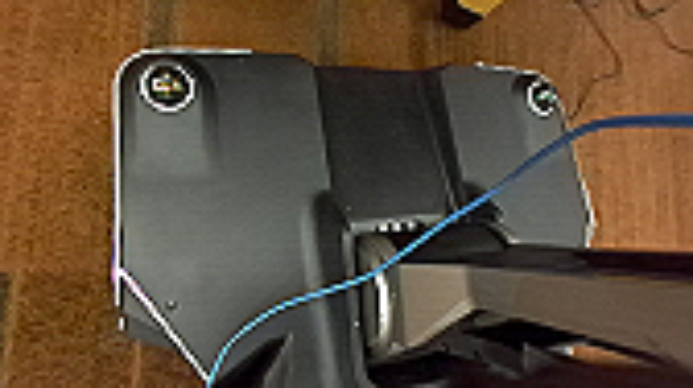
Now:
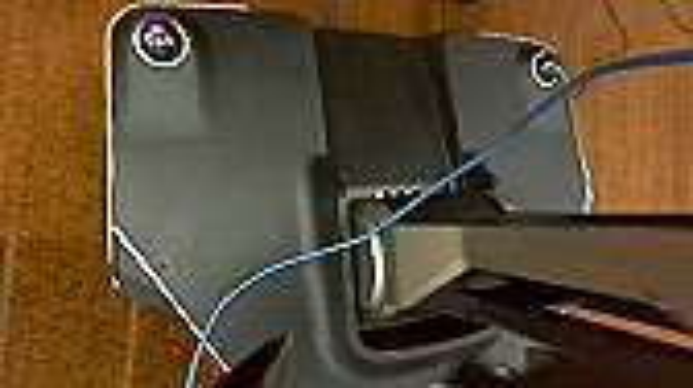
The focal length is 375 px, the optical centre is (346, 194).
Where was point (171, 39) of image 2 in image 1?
[177, 84]
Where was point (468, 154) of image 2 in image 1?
[468, 184]
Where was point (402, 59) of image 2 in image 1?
[401, 92]
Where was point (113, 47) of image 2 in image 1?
[121, 93]
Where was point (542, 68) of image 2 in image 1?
[538, 96]
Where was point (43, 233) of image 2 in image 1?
[48, 266]
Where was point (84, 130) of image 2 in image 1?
[90, 163]
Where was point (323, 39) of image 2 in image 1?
[324, 76]
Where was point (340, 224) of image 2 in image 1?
[344, 262]
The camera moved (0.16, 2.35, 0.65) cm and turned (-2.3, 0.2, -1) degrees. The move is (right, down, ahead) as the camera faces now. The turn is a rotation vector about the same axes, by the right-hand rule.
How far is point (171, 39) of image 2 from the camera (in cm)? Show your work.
In image 1: (177, 84)
Lens distortion: small
With the camera's turn undone = (177, 84) rotated by (2.3, -0.2, 1) degrees = (175, 64)
Disparity in y = 64 - 39 = 25 px
Pixels from centre = 64 - 194 = -130 px
Depth = (focal length × move down - pixels from centre × move ahead) / disparity = (375 × 2.35 - (-130) × 0.65) / 25 = (881.25 - (-84.5)) / 25 = 965.75 / 25 = 38.6 cm
